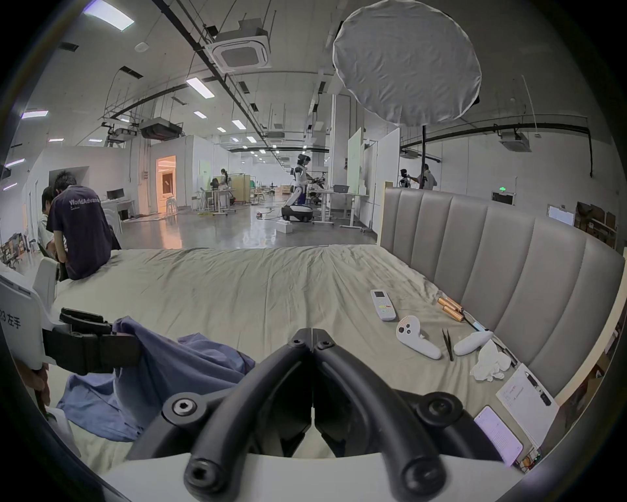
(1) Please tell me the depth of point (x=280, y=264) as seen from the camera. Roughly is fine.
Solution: Around 0.8 meters.
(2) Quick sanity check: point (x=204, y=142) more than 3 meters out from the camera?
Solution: Yep.
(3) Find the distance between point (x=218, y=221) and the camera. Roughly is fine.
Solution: Around 4.2 meters.
